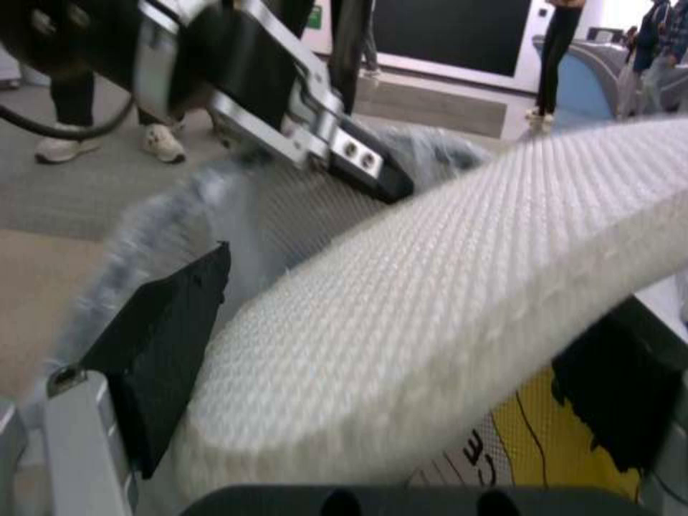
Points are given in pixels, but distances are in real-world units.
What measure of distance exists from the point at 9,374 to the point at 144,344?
2.353 ft

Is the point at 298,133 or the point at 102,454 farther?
the point at 298,133

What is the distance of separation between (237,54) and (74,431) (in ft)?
0.38

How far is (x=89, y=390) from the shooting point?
2.72 inches

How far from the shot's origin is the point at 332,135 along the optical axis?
0.520 ft

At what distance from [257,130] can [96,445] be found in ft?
0.36

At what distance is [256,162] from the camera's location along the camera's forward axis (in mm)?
162

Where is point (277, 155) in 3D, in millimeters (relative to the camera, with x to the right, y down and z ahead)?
(-31, -35, 154)

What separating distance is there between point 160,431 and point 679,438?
110mm

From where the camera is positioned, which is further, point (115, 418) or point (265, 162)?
point (265, 162)

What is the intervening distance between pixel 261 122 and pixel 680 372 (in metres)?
0.14

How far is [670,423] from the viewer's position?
0.234ft

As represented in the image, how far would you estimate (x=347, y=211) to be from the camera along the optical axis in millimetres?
184

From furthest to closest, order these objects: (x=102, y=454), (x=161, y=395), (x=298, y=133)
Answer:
(x=298, y=133), (x=161, y=395), (x=102, y=454)

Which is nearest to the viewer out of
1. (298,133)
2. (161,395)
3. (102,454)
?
(102,454)

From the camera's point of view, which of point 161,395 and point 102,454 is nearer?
point 102,454

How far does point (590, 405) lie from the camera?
0.292 feet

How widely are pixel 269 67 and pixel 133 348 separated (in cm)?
10.3

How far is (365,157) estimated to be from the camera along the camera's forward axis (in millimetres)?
166

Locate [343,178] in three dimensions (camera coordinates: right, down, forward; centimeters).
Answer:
(-0.1, -3.0, 17.1)

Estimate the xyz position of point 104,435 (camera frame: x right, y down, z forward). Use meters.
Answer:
(-0.046, 0.025, 0.064)

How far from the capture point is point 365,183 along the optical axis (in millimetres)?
171

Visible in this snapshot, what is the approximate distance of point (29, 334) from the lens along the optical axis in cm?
62.6
